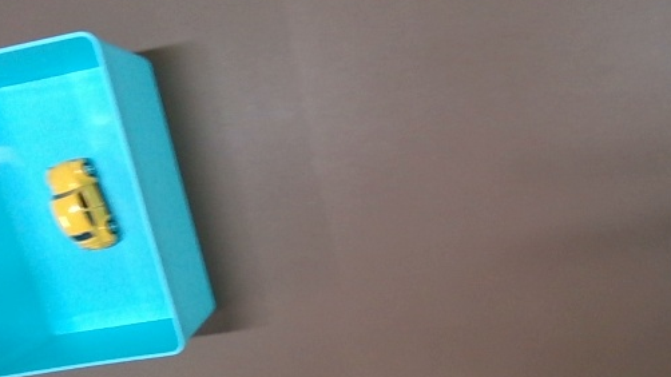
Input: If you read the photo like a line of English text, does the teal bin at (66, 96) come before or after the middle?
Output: before
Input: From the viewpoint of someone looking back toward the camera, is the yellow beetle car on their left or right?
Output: right
